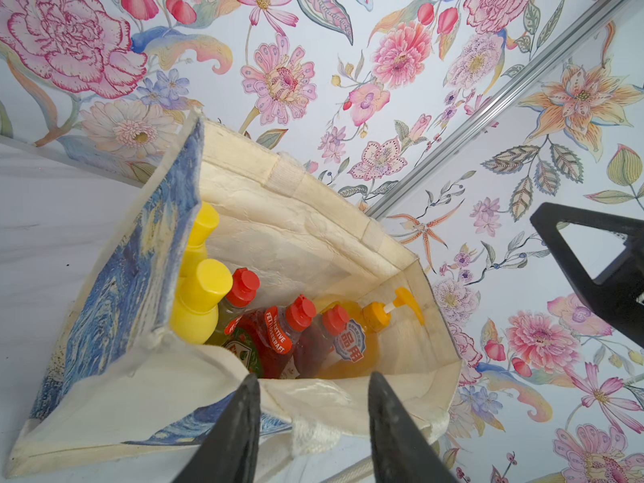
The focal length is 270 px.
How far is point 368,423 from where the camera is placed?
201 millimetres

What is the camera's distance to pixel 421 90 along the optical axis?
631mm

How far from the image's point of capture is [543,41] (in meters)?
0.65

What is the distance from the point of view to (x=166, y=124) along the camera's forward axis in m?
0.47

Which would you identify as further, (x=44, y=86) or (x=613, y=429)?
(x=613, y=429)

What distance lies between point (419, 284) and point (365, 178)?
0.46m

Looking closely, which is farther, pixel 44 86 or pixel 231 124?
pixel 231 124

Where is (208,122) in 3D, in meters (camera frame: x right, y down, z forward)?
(-0.077, -0.076, 0.181)

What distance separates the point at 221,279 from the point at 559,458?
2.442ft

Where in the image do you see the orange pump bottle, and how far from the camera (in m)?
[376, 318], 0.367 m

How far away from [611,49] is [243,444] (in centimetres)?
97.4

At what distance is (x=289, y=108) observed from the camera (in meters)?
0.54

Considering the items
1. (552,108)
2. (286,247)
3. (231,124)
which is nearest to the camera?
(286,247)

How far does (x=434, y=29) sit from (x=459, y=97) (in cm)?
20.7

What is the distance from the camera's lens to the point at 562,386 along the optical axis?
566mm

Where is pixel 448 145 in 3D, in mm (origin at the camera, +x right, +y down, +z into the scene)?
(362, -259, 782)

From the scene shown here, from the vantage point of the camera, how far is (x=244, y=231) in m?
0.28

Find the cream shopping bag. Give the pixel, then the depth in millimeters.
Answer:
[310, 234], 321 millimeters

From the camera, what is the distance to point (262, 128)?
21.47 inches
